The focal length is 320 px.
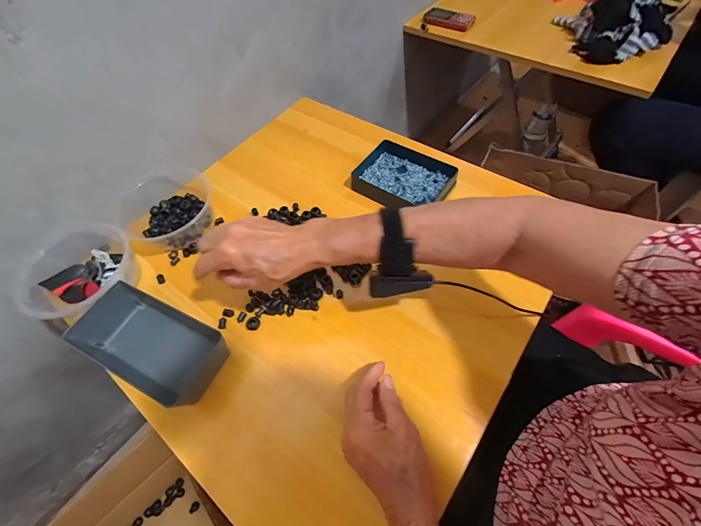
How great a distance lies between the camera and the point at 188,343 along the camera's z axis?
1.362ft

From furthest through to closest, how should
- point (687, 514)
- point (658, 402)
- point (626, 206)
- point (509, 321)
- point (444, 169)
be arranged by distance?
point (626, 206) > point (444, 169) > point (509, 321) > point (658, 402) > point (687, 514)

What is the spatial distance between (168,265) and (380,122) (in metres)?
0.824

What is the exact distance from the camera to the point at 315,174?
57.4 cm

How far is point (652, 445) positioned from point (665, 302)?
0.397 feet

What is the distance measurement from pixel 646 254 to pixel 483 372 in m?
0.211

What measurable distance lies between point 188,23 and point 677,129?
1063mm

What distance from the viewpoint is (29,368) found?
21.18 inches

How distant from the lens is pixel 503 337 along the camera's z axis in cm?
38.7

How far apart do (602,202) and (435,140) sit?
1.132 metres

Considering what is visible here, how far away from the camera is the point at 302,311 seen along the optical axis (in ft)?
1.405

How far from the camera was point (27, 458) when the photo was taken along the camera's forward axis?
619mm

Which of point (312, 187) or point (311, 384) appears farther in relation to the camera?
point (312, 187)

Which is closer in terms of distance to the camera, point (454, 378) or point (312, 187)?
point (454, 378)

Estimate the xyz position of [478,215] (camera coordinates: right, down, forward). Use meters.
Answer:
(0.121, -0.044, 0.296)

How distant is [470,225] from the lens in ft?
0.961

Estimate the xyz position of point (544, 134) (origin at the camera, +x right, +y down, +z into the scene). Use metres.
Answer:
(0.634, -0.421, 1.033)

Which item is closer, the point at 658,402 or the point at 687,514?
the point at 687,514

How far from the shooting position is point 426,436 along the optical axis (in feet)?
1.138

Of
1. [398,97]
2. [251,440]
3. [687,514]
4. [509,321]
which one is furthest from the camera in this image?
[398,97]

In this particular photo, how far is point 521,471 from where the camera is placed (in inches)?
12.78

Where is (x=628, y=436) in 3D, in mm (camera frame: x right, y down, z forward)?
(224, 140, 255)

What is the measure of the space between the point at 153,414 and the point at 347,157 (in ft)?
1.575
